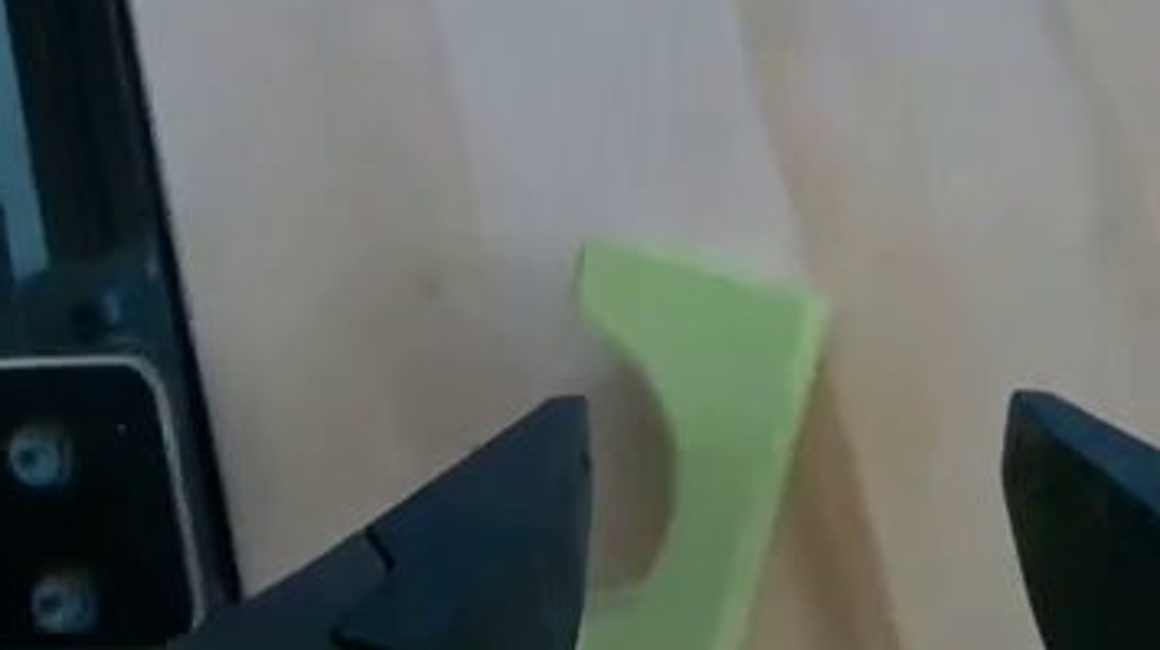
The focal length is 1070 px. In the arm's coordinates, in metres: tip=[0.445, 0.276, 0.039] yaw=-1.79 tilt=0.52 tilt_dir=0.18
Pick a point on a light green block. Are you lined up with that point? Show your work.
Light green block: at (713, 331)
Where the gripper would land: (850, 422)
Offset right in the image ≈ -0.013 m
Offset up in the image ≈ 0.011 m
Image right, in the arm's axes = (cos(yaw), sin(yaw)) = (cos(-1.79), sin(-1.79)) = (-0.217, -0.976)
Image up, in the arm's axes = (-sin(yaw), cos(yaw)) = (0.976, -0.217)
Move = offset right × image right + offset up × image up = -0.013 × (-0.217, -0.976) + 0.011 × (0.976, -0.217) = (0.014, 0.010) m
New position = tip + move = (0.445, 0.276) + (0.014, 0.010) = (0.459, 0.286) m
Distance to move = √(0.014² + 0.010²) = 0.017 m
Lined up (within 0.02 m)? 0.017 < 0.02, so yes
